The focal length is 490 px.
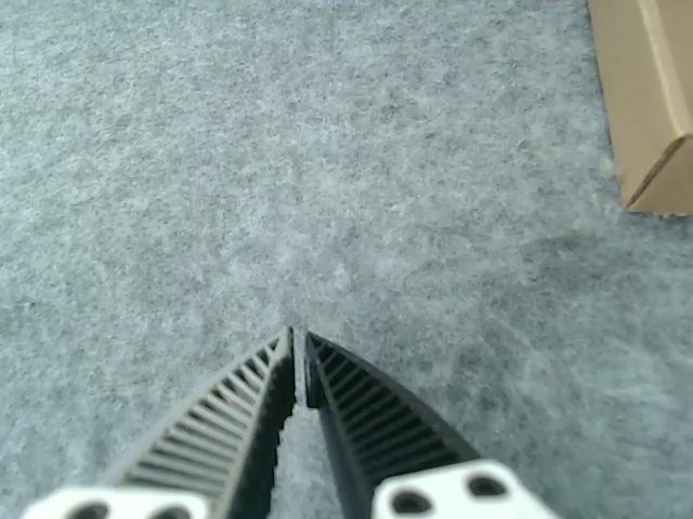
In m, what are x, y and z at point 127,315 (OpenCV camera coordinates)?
(-0.088, 0.020, 0.196)

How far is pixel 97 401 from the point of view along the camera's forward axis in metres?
0.184

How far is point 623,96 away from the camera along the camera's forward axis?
0.179 meters

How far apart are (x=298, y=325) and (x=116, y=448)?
0.078 m

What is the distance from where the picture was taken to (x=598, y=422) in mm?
156

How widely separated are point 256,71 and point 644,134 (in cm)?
16.7

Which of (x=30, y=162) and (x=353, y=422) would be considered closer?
(x=353, y=422)

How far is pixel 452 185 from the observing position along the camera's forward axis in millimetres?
195

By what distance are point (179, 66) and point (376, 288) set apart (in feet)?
0.514

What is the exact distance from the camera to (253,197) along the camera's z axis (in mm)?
209

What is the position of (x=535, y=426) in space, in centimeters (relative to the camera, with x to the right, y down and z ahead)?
(6.1, 5.2, 15.8)

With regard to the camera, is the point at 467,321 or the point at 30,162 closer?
the point at 467,321

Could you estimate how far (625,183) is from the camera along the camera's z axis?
17.6 centimetres

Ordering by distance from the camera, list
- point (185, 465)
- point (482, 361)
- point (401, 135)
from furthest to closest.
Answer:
point (401, 135) → point (482, 361) → point (185, 465)

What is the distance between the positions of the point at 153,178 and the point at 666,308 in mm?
210

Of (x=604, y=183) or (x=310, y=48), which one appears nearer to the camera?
(x=604, y=183)

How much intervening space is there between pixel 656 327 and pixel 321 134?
0.148 meters

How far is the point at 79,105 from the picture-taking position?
24.7 centimetres

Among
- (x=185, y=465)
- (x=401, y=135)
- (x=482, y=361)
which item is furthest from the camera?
(x=401, y=135)

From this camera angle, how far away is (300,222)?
201 millimetres

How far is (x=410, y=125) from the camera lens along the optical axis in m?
0.210

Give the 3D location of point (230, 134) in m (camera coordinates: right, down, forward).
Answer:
(-0.053, -0.059, 0.223)

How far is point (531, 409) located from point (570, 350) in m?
0.024
